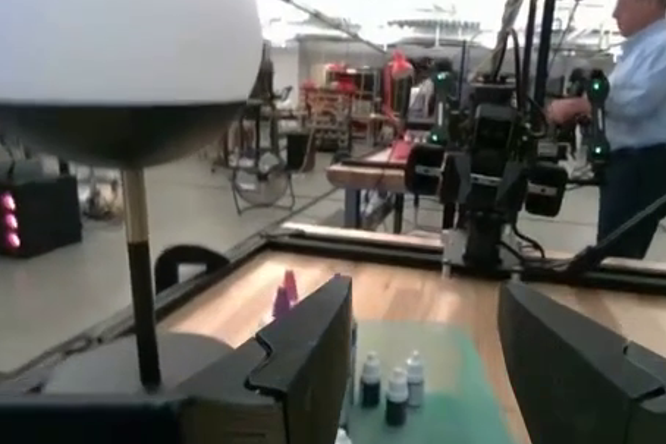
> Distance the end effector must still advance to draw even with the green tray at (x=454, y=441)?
0.201 m
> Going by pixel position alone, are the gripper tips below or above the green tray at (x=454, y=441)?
above
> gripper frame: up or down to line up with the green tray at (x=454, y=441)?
down
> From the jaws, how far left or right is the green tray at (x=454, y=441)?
right: 0.040 m
